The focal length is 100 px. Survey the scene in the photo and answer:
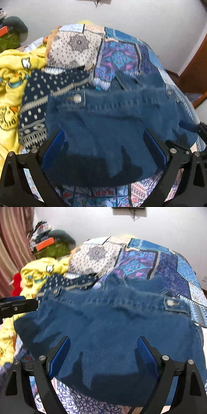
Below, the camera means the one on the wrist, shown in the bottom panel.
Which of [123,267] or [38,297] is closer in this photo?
[38,297]

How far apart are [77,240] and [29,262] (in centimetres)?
87.6

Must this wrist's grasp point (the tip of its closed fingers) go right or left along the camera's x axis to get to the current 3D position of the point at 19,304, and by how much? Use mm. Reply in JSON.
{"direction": "left", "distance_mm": 110}

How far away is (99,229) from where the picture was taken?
3.299 feet

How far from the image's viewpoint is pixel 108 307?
0.641 feet

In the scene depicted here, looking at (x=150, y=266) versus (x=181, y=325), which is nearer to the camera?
(x=181, y=325)

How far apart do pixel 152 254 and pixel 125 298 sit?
351mm

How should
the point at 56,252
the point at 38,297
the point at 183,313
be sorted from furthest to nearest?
the point at 56,252 > the point at 38,297 > the point at 183,313

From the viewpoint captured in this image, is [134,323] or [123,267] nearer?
[134,323]

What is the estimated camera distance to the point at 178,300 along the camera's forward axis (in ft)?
0.584

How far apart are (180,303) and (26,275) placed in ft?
2.001

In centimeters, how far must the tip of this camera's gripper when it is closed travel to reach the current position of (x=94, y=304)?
9.5

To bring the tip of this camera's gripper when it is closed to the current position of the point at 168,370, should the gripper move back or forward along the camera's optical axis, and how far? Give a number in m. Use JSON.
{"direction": "back", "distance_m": 0.079}

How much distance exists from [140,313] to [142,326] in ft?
0.092

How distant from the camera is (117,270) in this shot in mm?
388

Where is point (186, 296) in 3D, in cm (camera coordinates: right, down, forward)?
(33.1, -5.7, 28.4)

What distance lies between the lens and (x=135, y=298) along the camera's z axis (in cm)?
19.6

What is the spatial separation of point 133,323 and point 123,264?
320 mm

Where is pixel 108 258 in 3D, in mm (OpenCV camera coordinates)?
(25, -255, 433)

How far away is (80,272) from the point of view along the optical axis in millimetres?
442

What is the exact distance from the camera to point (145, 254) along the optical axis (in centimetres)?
38.1

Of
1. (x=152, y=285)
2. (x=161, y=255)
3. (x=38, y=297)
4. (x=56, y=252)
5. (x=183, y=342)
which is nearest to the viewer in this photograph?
(x=183, y=342)

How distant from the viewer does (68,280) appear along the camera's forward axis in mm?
386

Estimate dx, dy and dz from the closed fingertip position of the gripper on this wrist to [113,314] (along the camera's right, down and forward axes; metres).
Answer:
(0.018, -0.031, 0.060)

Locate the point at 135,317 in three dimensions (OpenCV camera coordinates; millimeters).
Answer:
(61, 13, 181)

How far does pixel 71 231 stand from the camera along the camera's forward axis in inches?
43.87

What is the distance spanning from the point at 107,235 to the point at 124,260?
1017 mm
